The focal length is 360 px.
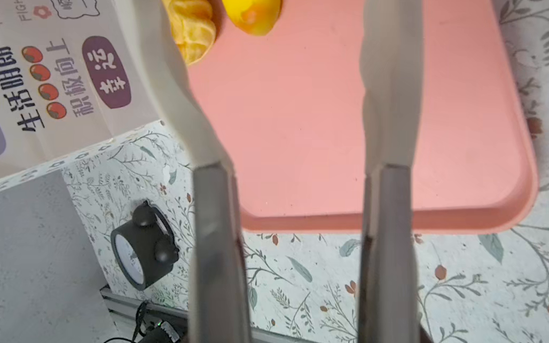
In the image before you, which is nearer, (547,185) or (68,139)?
(547,185)

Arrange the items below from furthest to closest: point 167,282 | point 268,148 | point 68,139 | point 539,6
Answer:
point 167,282, point 68,139, point 268,148, point 539,6

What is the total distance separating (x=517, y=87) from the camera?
161 millimetres

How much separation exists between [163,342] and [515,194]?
515 millimetres

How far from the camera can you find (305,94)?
24.9cm

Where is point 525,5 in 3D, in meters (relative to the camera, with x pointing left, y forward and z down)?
(-0.115, 0.145, -0.071)

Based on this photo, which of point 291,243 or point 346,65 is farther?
point 291,243

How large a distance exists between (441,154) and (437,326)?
0.12m

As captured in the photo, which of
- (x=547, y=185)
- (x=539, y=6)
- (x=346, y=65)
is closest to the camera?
(x=539, y=6)

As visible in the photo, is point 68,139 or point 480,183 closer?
point 480,183

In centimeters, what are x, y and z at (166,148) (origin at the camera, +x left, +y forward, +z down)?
(12.0, 42.3, -2.8)

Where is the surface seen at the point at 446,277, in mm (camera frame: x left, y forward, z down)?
(-113, 234, 63)

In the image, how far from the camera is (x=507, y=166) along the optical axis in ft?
0.58

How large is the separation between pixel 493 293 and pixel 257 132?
0.20 m

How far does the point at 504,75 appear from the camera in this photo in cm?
15.7

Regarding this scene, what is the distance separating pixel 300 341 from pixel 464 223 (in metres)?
0.24

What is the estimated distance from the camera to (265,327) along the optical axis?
41.9 cm

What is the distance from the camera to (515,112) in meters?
0.16

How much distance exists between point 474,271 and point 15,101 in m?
0.37

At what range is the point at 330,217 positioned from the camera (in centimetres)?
27.7

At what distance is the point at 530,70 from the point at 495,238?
0.304ft

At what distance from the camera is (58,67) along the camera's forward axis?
341mm

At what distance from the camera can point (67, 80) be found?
1.129 ft
